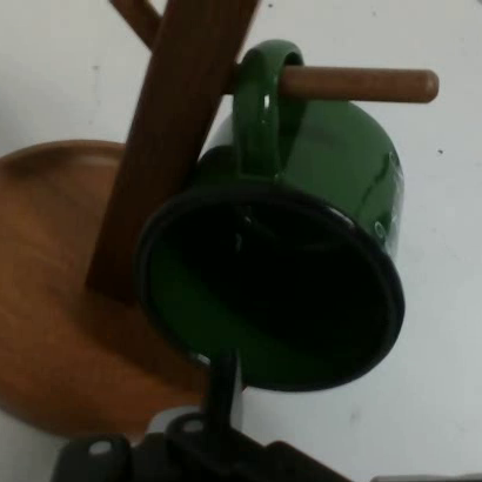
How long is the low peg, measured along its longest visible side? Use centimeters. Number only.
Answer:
4.5
